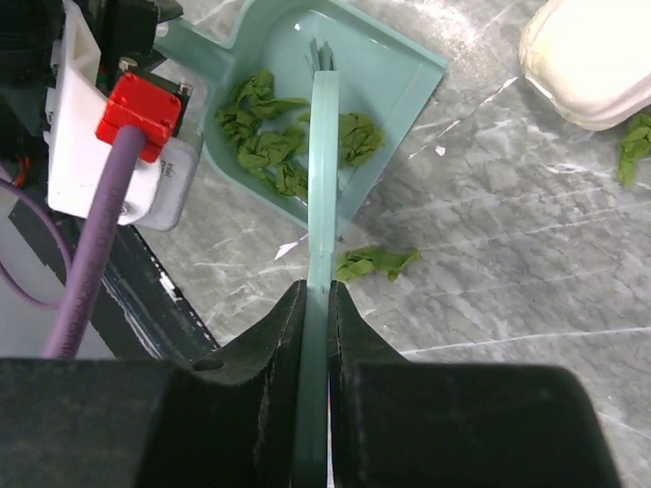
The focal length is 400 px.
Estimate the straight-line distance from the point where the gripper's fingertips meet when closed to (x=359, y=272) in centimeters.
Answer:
12.8

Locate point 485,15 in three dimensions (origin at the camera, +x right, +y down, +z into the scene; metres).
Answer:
(0.092, -0.136, 0.239)

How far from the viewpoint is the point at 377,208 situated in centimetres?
28.8

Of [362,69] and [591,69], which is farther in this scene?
[362,69]

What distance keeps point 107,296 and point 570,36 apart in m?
0.422

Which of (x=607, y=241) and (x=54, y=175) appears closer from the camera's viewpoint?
(x=54, y=175)

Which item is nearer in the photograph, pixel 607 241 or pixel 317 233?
pixel 317 233

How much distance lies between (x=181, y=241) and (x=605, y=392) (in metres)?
0.346

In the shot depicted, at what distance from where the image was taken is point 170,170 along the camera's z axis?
0.464ft

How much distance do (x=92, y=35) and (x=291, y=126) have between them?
15.8cm

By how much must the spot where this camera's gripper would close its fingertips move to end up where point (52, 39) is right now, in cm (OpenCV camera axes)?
(-10.4, -9.7, 0.4)

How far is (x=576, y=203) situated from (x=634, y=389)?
13.1 centimetres

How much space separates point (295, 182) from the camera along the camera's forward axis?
0.971ft

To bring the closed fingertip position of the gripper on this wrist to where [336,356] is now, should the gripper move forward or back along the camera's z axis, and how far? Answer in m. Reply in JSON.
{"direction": "back", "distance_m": 0.070}

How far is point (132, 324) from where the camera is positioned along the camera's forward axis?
0.393 m

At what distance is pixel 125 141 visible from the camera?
0.111 meters

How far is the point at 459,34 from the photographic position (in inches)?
9.66

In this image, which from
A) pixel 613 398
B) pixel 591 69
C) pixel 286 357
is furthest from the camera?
pixel 613 398

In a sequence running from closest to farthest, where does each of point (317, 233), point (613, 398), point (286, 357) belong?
point (286, 357) < point (317, 233) < point (613, 398)

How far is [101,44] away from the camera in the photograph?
15.7cm

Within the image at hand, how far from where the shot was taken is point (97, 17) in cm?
15.1

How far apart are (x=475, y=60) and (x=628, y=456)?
286 millimetres

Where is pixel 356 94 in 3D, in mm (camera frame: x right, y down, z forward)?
(16, -102, 274)

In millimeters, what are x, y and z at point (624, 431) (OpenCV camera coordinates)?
(198, 129, 269)

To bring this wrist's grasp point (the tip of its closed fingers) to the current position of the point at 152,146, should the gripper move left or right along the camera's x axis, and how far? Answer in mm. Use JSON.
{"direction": "left", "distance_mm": 49}

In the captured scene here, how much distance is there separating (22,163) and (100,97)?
1.124 ft

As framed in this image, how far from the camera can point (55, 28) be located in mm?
151
